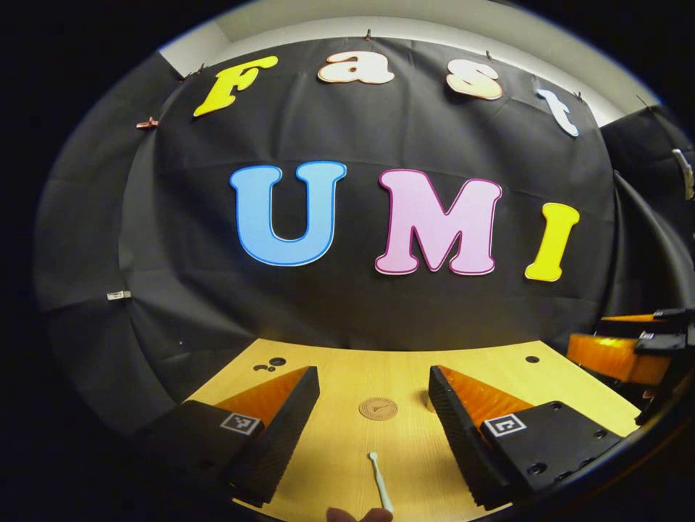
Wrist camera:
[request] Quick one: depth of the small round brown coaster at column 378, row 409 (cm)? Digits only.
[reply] 43.2
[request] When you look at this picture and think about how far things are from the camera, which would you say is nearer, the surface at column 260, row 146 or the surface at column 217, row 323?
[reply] surface at column 260, row 146
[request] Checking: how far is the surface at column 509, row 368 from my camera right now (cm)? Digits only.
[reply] 52.9
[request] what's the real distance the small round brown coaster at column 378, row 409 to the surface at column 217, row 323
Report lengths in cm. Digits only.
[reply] 60.2
